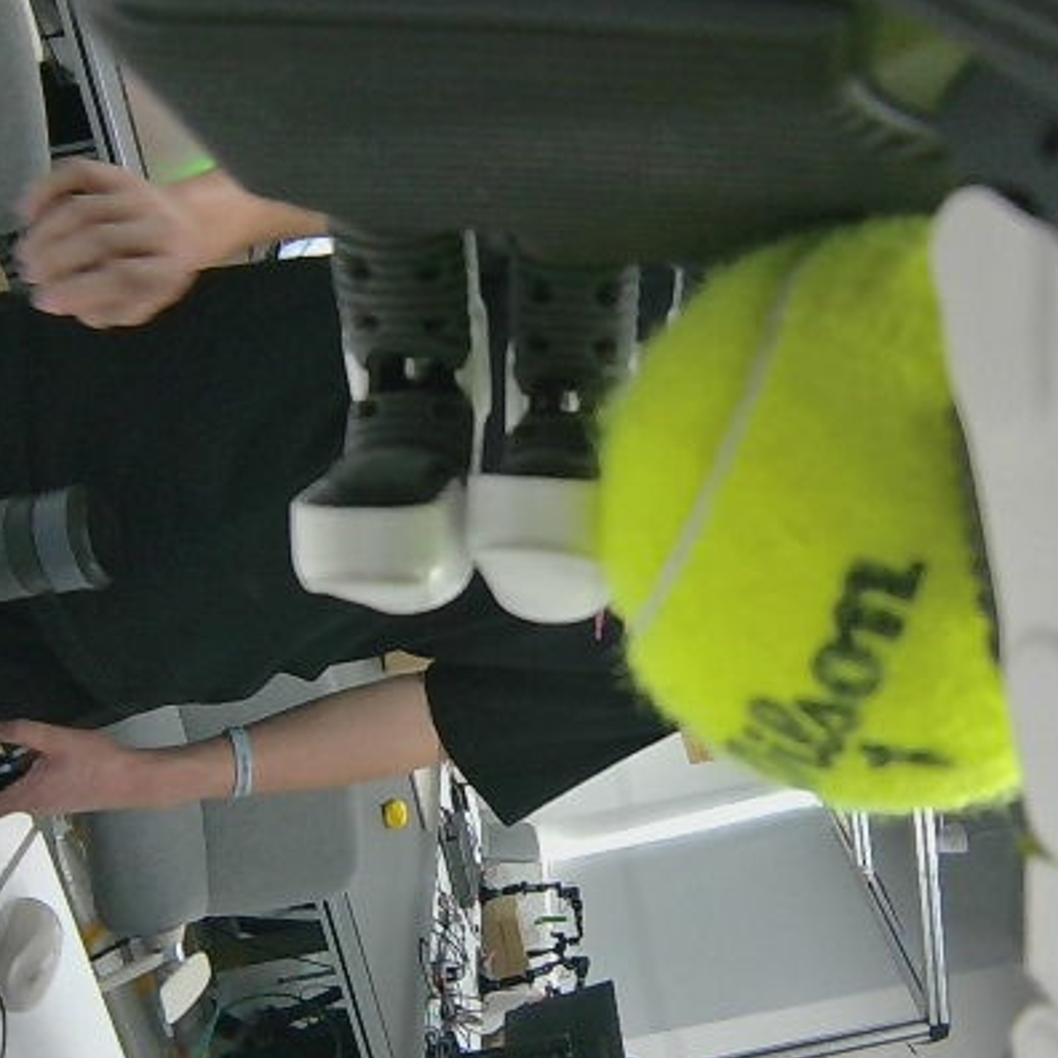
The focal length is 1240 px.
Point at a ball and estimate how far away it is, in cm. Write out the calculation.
Pixel: (789, 551)
Endpoints: (743, 261), (831, 801)
Size in pixels = sqrt((831 - 743)^2 + (801 - 261)^2) = 547 px
Actual size: about 4.5 cm
Depth = focal length * actual size / size in pixels = 1240 * 4.5 / 547 = 10.2 cm
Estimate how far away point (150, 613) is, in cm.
101.7
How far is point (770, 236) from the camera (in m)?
0.094
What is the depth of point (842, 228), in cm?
8.9
